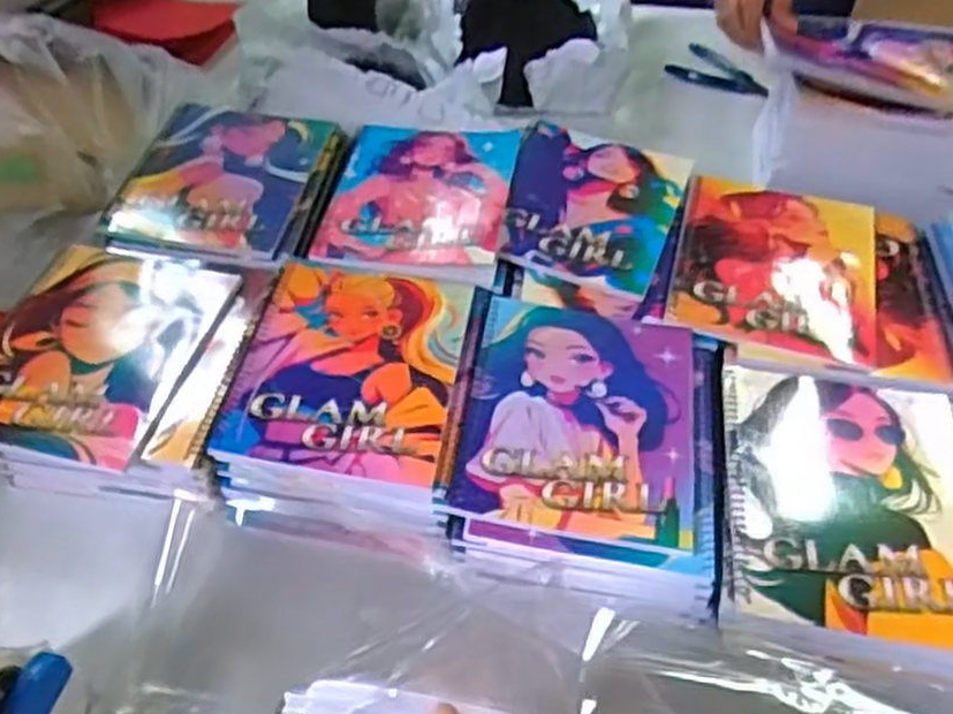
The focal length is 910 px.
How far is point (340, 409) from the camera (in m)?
0.62
